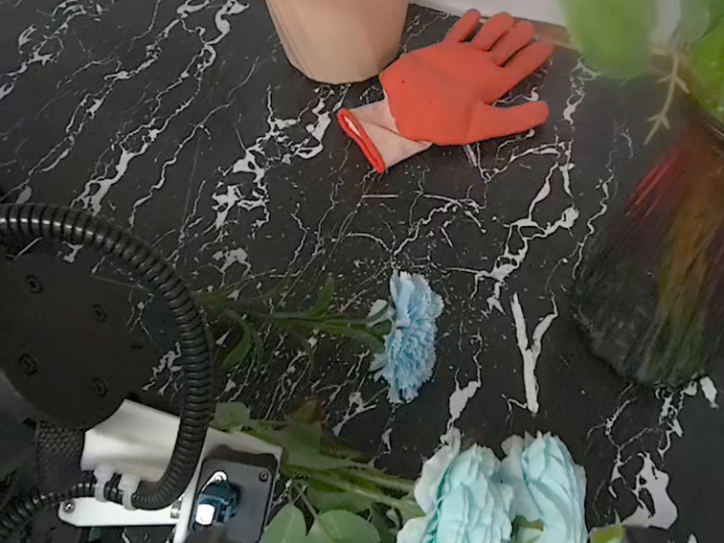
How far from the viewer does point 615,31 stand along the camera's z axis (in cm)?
20.8

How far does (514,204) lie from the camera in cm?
49.4

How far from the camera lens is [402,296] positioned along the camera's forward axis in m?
0.40

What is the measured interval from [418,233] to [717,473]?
0.809 feet

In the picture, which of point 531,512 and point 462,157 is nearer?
point 531,512

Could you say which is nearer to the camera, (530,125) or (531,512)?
(531,512)

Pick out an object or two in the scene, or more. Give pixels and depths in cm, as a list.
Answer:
- periwinkle bloom (412, 334): 39.5 cm

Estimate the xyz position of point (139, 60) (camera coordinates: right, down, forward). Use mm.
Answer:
(-202, -183, 598)

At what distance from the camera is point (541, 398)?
419mm

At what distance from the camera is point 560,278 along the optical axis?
46.0 cm

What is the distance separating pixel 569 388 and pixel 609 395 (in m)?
0.03

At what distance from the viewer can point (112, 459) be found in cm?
28.1

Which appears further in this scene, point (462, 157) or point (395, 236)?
point (462, 157)

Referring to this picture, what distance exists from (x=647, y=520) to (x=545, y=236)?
19.1cm

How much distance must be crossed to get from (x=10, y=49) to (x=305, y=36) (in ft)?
0.96

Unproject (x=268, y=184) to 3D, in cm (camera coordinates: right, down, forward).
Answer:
(-7.2, -6.7, 51.9)

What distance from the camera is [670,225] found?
32.2 centimetres

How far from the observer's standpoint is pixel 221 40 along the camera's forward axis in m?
0.61
